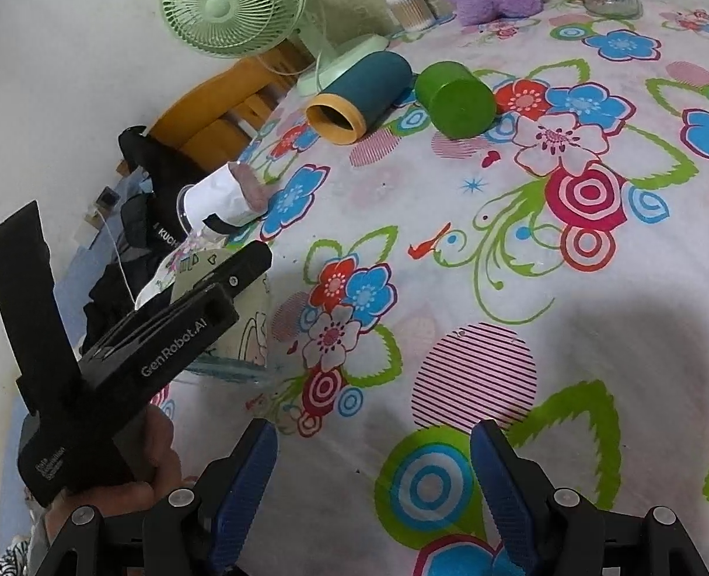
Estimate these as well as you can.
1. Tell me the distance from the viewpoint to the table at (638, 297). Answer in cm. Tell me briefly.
The camera is 12.3 centimetres from the table at (638, 297).
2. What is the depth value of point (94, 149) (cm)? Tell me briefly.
Its depth is about 106.3 centimetres.
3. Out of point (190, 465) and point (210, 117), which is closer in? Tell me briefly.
That would be point (190, 465).
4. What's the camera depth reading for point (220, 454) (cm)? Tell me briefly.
It's 21.6 centimetres away.
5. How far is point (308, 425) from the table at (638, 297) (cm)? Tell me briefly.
Around 18.2 centimetres.
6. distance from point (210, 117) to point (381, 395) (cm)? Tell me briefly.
They're about 90.2 centimetres apart.
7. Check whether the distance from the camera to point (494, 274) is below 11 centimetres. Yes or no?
No.
